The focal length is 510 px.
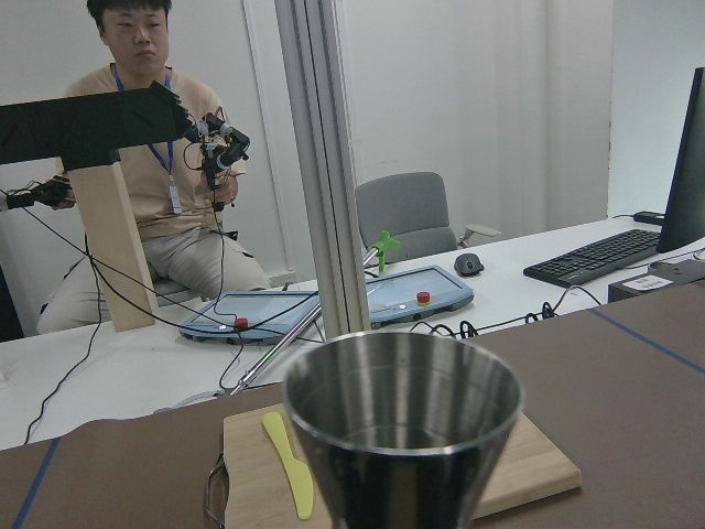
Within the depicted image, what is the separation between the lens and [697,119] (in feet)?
2.730

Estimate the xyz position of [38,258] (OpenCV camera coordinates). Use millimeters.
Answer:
(-1441, -41, 2339)

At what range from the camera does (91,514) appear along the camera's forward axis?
20.56 inches

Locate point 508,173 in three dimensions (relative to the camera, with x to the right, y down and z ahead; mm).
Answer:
(867, -524, 2862)

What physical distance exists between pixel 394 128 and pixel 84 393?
2.096 metres

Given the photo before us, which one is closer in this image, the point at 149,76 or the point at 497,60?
the point at 149,76

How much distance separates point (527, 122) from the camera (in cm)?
264.8

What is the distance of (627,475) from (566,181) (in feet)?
7.356

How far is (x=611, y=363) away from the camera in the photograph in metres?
0.671

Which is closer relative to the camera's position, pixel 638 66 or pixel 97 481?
pixel 97 481

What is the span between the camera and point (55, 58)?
2165mm

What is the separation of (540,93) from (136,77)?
6.159 ft

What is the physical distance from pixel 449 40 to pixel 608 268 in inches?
72.90

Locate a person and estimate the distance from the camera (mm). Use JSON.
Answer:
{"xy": [143, 165], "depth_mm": 1595}

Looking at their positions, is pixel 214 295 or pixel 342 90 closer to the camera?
pixel 342 90

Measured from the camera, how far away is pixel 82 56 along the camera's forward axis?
219.2 centimetres

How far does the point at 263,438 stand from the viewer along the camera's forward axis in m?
0.580

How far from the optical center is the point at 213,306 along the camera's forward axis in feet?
4.063
